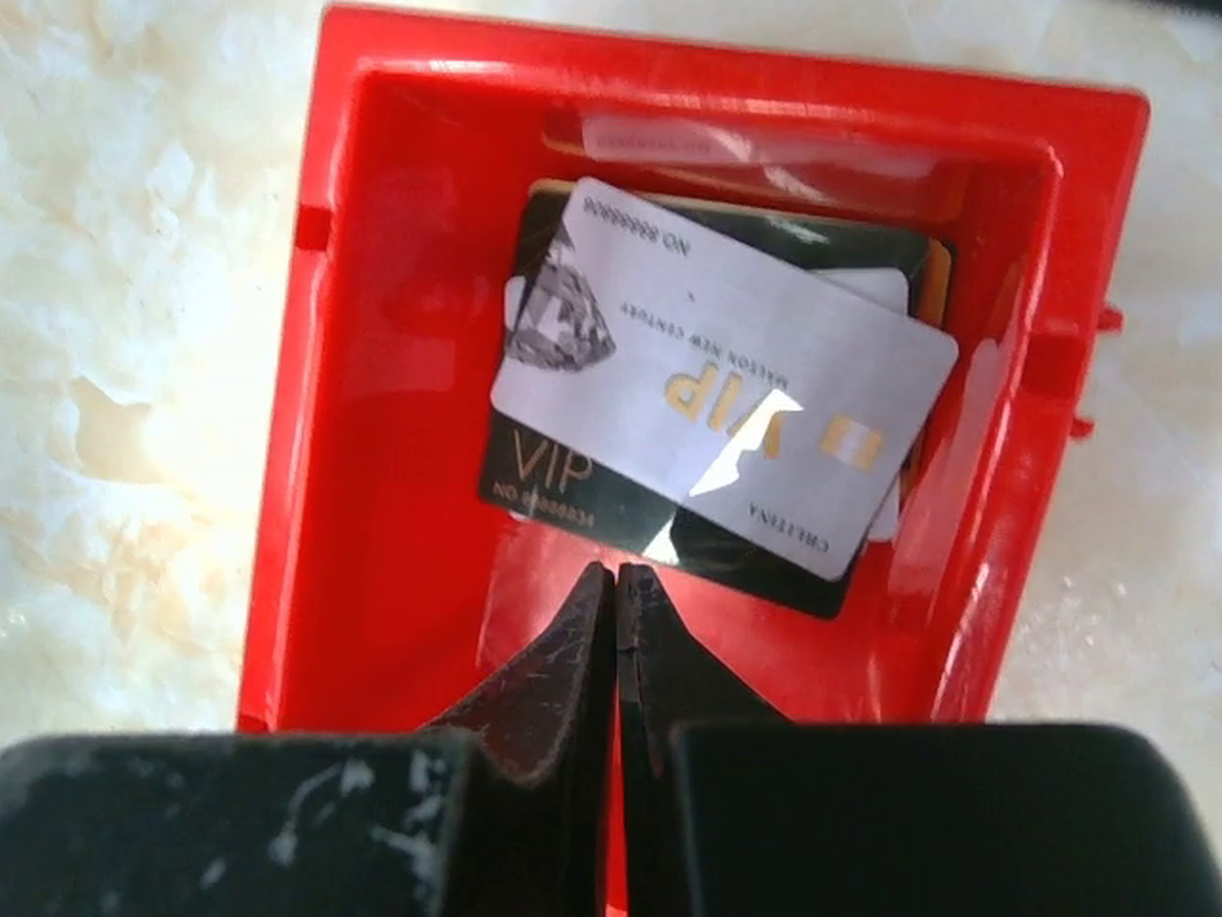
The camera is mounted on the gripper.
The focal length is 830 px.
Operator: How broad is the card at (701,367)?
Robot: 5.3 centimeters
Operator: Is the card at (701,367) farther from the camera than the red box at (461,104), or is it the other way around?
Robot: The card
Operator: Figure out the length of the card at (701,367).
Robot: 8.5 centimeters
